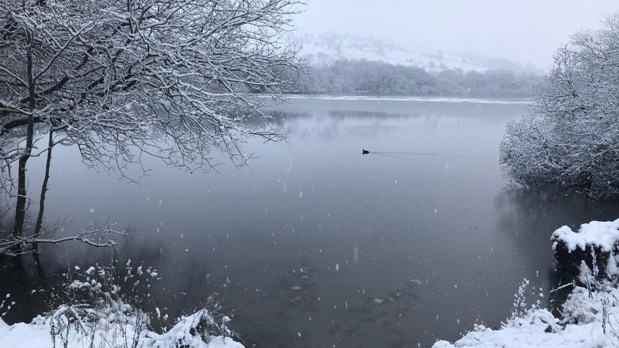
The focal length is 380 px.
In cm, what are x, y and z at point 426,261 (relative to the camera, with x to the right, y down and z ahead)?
(338, 253, 1110)

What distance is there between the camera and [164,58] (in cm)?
865

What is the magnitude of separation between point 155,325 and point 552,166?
66.0 ft

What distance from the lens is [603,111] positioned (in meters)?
17.0

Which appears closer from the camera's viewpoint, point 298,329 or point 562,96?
point 298,329

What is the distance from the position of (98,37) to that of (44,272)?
5952 mm

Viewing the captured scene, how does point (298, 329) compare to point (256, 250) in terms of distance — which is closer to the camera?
point (298, 329)

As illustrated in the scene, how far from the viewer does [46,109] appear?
859 cm

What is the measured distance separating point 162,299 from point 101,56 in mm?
5843

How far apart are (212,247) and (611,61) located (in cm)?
1953

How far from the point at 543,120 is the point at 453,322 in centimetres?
2052

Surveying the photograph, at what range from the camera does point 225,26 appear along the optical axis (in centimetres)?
912

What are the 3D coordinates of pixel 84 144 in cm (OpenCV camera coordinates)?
(-527, -70, 897)

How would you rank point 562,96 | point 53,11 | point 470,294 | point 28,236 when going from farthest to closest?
point 562,96, point 28,236, point 470,294, point 53,11

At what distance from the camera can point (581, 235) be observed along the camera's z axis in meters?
10.5

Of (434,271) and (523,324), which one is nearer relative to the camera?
(523,324)

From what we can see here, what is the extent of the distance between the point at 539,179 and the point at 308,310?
18.4m

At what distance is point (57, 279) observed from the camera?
9289 mm

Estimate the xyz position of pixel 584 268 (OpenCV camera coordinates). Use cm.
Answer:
(639, 220, 892)

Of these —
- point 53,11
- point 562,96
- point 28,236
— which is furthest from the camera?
point 562,96

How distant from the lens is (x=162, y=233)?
12.4 m

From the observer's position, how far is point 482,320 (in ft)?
27.1

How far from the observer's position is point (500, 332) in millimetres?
7066
